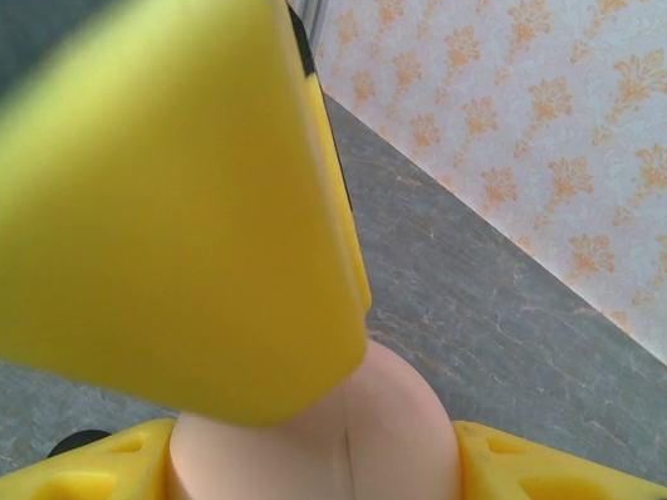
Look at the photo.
From the viewpoint, point (13, 373) is farther than the pale pink round charging case @ (327, 467) by approximately 27 centimetres.
Along the camera's viewing axis, point (421, 195) is 67 centimetres out.
The depth gap between point (579, 460) and the farther point (491, 153) is 59 centimetres.
Seen from the camera, point (603, 440) lies at a depth of 44 centimetres.
In this photo, of point (421, 326) and point (362, 40), the one closer to the camera is point (421, 326).
